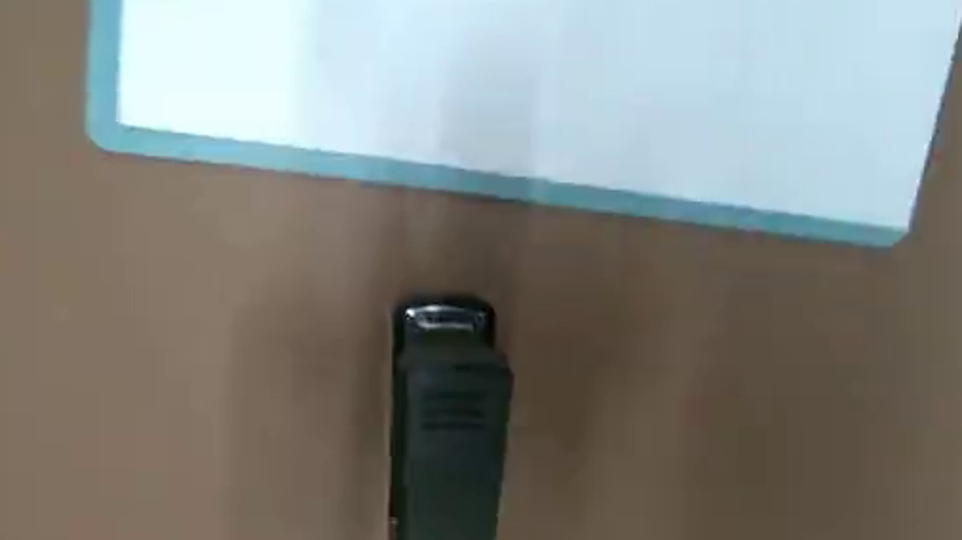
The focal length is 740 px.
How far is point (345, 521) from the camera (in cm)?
30.0
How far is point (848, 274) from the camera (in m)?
0.282
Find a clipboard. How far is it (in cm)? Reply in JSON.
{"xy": [721, 54], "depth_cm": 26.4}
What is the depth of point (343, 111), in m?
0.266
